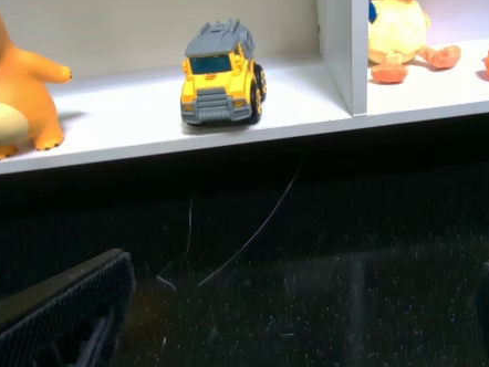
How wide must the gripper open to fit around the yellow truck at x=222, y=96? 3in.
